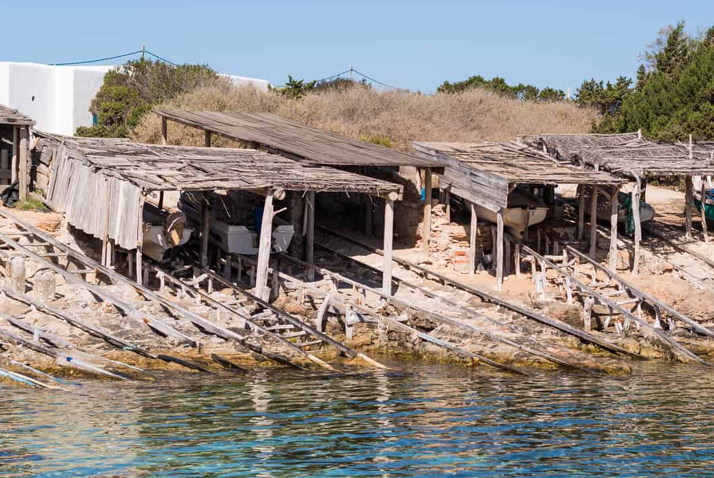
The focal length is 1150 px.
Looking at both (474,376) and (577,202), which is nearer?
(474,376)

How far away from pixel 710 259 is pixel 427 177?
24.7 feet

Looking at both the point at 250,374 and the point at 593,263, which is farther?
the point at 593,263

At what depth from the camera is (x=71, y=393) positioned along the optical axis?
17997 mm

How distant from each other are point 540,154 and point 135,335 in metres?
13.1

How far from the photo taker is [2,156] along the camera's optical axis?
99.9ft

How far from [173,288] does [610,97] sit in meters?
31.5

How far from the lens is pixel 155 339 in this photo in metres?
21.1

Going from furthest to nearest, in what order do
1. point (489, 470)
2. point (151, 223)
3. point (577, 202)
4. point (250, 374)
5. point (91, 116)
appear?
1. point (91, 116)
2. point (577, 202)
3. point (151, 223)
4. point (250, 374)
5. point (489, 470)

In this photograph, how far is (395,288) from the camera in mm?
24937

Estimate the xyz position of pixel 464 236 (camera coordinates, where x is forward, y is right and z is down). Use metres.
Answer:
(28.51, 2.69, -0.05)

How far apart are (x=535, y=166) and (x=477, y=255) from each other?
106 inches

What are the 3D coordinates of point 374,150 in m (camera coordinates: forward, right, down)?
(29.37, 0.44, -2.27)

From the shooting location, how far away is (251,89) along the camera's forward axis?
1860 inches

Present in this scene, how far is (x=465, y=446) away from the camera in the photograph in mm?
15405

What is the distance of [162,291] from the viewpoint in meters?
23.1

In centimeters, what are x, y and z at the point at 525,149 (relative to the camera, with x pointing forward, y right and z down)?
(3044, 449, -240)

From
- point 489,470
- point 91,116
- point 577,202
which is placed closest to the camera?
point 489,470

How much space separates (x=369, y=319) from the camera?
22.7 m

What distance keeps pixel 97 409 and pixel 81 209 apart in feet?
29.2

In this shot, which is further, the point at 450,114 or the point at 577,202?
the point at 450,114

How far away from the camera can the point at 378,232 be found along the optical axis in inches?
1138

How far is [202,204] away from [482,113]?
26165 millimetres
